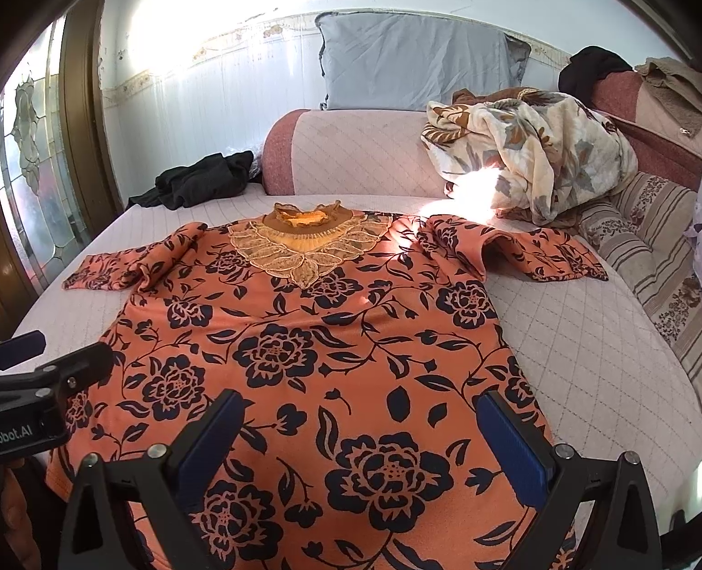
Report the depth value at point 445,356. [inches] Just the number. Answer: 8.9
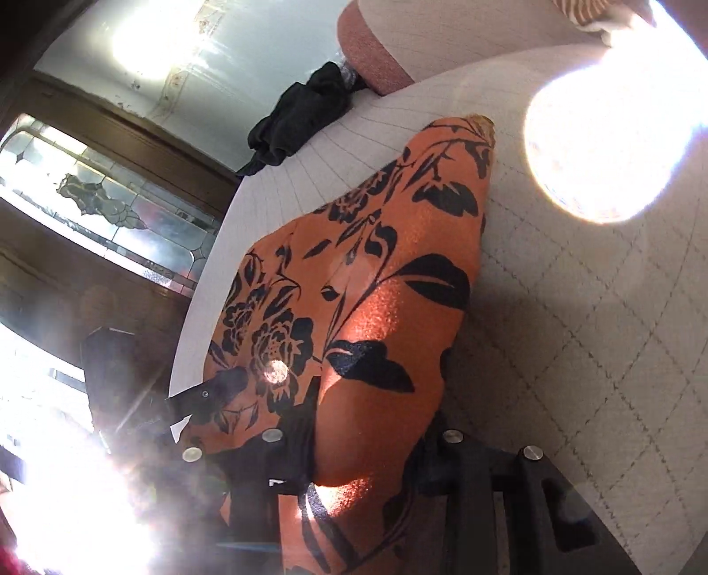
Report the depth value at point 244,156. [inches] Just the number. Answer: 39.2
